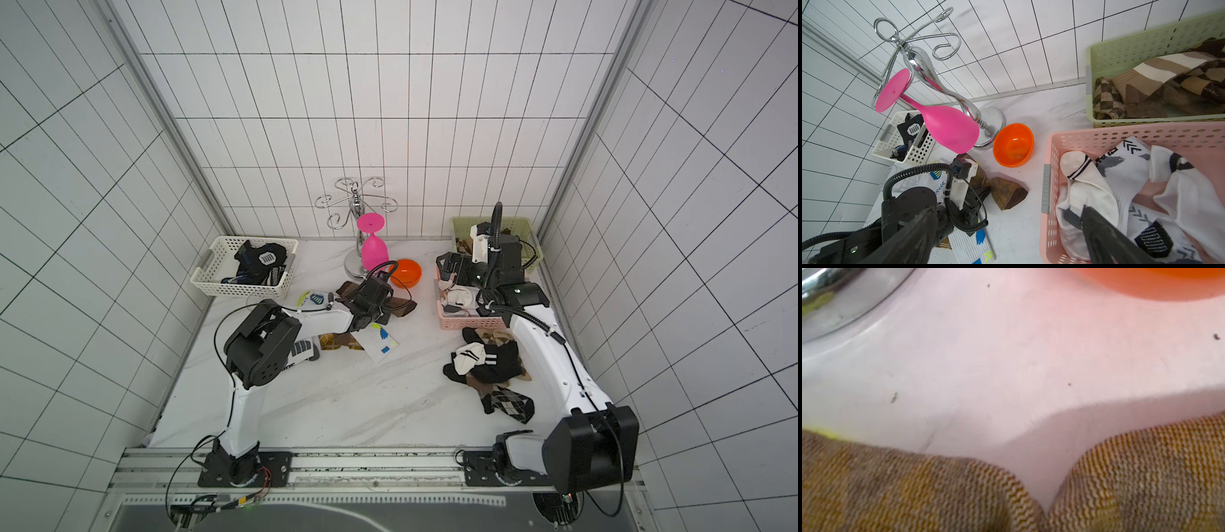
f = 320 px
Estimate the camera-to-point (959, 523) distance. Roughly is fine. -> About 9 centimeters.
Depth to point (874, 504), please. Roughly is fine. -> About 10 centimeters.
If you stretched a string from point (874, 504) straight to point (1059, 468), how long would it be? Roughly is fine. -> About 6 centimeters.
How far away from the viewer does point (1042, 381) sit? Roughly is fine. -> About 11 centimeters.
